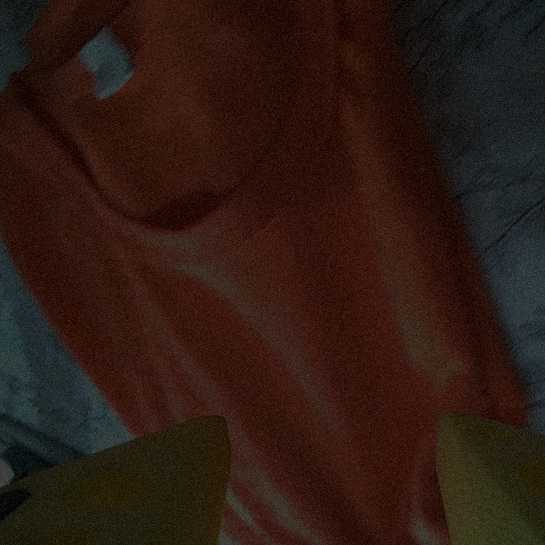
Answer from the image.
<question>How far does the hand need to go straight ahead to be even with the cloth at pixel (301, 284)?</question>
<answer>6.2 centimetres.</answer>
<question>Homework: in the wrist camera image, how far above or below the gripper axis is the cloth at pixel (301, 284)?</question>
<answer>0.2 centimetres up.</answer>
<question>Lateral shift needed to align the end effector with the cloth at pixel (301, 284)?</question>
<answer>0.9 centimetres to the left.</answer>
